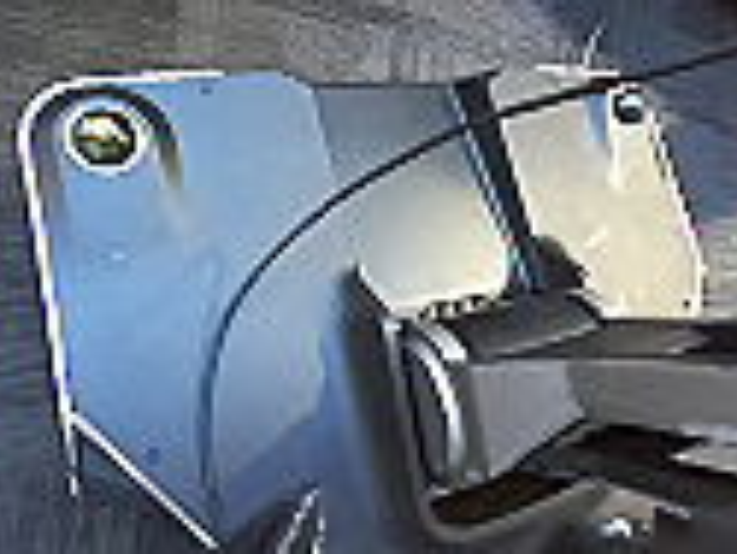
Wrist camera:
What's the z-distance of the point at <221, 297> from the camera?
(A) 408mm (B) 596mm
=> A
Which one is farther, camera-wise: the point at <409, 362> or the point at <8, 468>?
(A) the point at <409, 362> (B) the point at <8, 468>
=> B
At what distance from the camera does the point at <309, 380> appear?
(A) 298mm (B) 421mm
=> B
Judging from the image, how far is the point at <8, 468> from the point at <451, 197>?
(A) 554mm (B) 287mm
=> A
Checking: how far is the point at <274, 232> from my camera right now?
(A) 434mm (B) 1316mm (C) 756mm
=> A
